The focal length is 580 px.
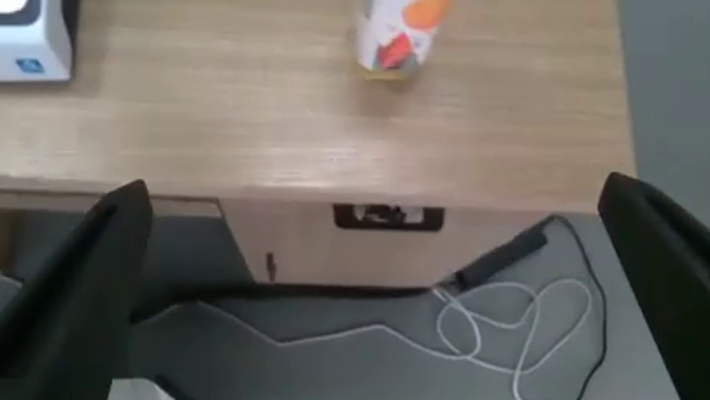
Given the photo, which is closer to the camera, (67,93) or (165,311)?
(67,93)

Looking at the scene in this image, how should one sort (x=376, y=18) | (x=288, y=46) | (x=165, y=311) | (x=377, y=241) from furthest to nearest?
(x=165, y=311) > (x=377, y=241) > (x=288, y=46) > (x=376, y=18)

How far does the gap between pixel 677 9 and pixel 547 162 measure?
130.1 cm

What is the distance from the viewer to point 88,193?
45.2 centimetres

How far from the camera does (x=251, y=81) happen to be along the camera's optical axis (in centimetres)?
47.0

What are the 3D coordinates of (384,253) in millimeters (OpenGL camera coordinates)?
(40, -73, -789)

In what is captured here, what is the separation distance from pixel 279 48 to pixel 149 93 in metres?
0.112

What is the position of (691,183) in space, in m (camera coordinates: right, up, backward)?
(0.770, 0.037, -1.350)

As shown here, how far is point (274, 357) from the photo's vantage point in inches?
44.23

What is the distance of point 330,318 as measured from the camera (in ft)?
3.796

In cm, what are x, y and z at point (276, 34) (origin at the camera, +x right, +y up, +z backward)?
(-6.7, 13.9, -48.5)

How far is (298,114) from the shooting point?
0.467m

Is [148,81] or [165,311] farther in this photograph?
[165,311]

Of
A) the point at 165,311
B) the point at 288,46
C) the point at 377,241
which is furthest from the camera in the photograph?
the point at 165,311

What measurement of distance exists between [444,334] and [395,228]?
0.677 m

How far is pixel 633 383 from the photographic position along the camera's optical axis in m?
1.192

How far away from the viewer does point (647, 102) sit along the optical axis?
4.631 ft

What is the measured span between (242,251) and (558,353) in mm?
756

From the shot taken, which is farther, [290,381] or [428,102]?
[290,381]

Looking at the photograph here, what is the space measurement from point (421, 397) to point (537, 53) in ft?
2.653

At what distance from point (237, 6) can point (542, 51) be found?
0.267m

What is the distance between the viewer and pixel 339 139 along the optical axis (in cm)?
46.5

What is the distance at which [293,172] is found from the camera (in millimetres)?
452
